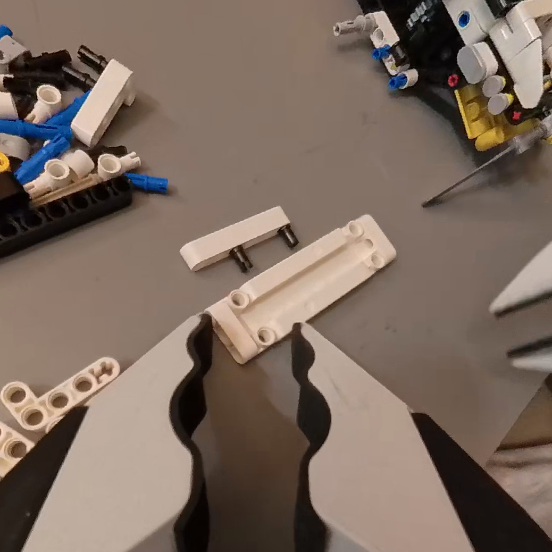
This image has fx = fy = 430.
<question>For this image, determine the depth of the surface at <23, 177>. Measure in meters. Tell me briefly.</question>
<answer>That's 0.146 meters.</answer>
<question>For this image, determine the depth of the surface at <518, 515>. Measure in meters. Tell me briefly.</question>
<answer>That's 0.066 meters.</answer>
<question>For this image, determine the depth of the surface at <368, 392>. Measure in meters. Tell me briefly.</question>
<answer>That's 0.098 meters.</answer>
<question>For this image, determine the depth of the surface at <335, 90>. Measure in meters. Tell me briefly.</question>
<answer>That's 0.233 meters.</answer>
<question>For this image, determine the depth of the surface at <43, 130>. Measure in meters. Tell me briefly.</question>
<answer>That's 0.154 meters.</answer>
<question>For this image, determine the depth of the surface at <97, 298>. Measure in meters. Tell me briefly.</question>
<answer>That's 0.142 meters.</answer>
